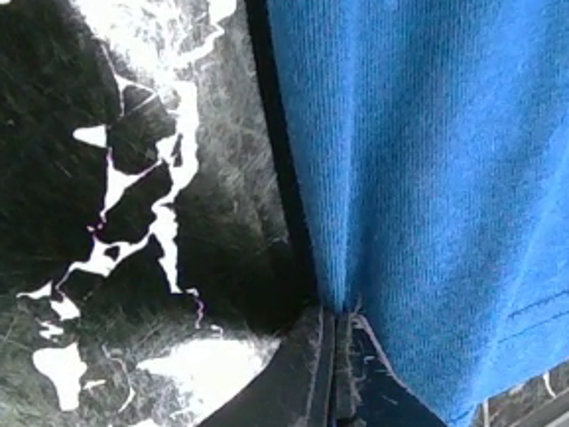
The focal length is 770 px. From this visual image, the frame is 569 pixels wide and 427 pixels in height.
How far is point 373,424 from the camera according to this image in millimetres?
89

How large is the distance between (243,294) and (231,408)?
45 millimetres

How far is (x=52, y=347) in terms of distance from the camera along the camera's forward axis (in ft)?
0.416

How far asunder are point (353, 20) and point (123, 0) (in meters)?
0.035

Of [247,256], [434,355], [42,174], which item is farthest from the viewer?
[434,355]

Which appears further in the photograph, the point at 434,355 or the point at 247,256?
the point at 434,355

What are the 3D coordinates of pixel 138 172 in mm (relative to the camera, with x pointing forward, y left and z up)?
(120, 22, 6)

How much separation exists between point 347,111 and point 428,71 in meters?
0.017

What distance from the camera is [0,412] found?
12.8cm

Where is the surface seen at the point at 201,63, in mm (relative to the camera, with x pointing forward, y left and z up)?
(116, 12, 22)

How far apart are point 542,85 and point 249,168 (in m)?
0.059

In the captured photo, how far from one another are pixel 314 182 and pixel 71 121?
0.040 metres

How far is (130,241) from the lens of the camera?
125 mm

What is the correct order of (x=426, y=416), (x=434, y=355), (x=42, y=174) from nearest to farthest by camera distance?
1. (x=426, y=416)
2. (x=42, y=174)
3. (x=434, y=355)

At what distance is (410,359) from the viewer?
0.157 meters

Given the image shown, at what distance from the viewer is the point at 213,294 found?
0.449 feet

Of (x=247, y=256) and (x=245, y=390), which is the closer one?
(x=245, y=390)

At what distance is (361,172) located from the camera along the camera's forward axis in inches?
5.34

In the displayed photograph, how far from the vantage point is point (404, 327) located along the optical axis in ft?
0.500

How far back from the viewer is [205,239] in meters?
0.131

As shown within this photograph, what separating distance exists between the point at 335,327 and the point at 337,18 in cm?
5.3

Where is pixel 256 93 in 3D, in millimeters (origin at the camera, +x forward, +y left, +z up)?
(123, 4, 19)

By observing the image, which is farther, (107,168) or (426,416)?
(107,168)
